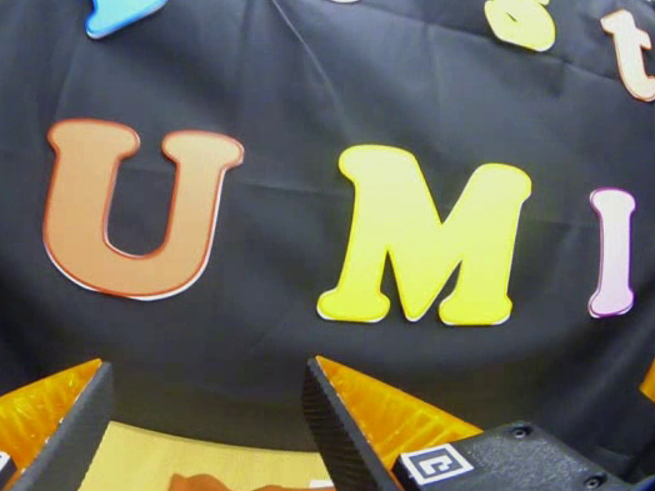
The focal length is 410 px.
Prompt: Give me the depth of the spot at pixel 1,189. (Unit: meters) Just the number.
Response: 0.491

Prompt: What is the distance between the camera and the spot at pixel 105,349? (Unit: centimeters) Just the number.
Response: 54.7

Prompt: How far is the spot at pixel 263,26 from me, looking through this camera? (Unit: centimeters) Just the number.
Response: 54.5

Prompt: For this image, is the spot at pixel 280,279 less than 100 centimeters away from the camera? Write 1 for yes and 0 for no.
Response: 1

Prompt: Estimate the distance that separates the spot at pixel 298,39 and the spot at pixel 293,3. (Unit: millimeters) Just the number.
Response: 81

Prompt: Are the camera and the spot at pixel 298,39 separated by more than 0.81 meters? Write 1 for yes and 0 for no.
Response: 0

